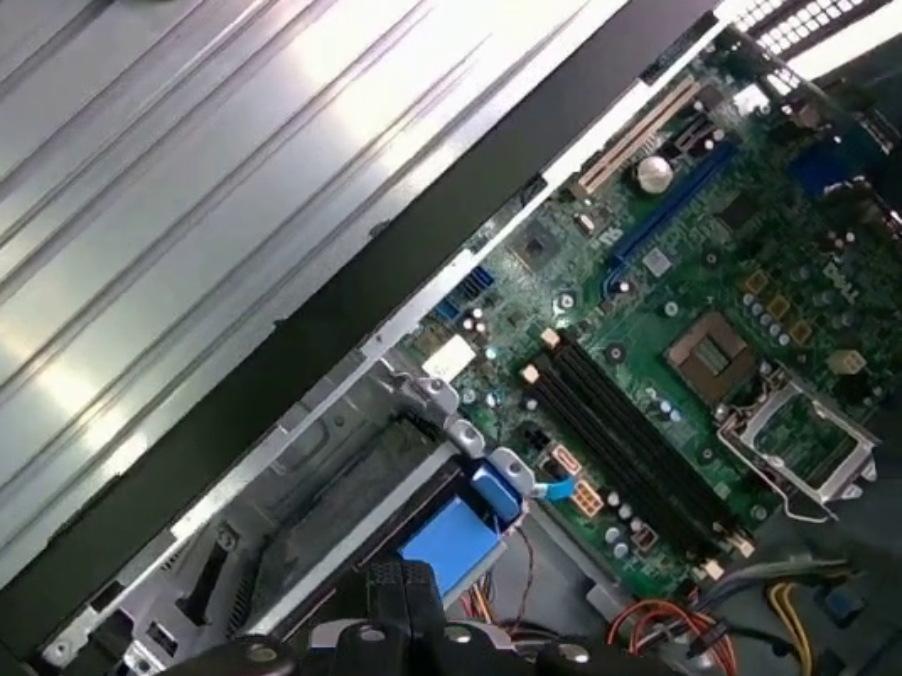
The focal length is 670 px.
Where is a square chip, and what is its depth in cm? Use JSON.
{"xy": [712, 358], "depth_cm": 35.8}
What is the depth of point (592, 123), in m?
0.199
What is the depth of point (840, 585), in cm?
37.0
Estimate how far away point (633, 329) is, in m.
0.357
